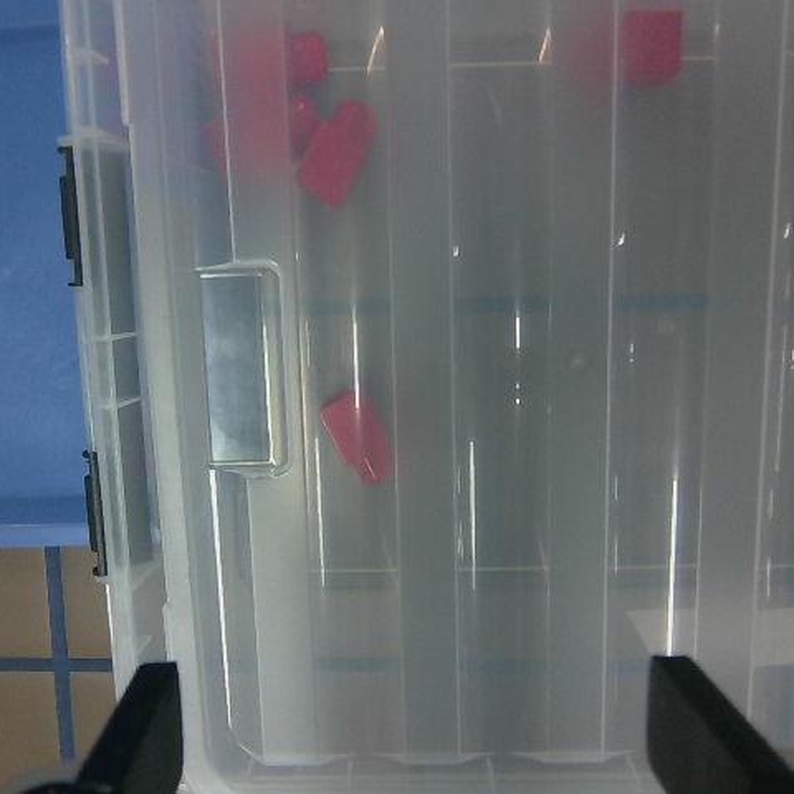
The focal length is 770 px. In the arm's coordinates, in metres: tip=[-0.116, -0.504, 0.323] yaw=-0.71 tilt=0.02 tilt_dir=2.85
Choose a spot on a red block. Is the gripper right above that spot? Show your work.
Red block: at (336, 156)
Spot straight below the gripper: (382, 428)
Error right in the picture ≈ -0.018 m
Error up in the picture ≈ 0.134 m
Picture right, in the arm's axes = (cos(yaw), sin(yaw)) = (cos(-0.71), sin(-0.71)) = (0.758, -0.652)
Picture up, in the arm's axes = (-sin(yaw), cos(yaw)) = (0.652, 0.758)
Move = error right * picture right + error up * picture up = -0.018 * (0.758, -0.652) + 0.134 * (0.652, 0.758) = (0.074, 0.113) m
New position = tip + move = (-0.116, -0.504) + (0.074, 0.113) = (-0.042, -0.391) m
Distance to move = sqrt(0.074^2 + 0.113^2) = 0.135 m
Lined up (within 0.02 m)? 0.135 >= 0.02, so no
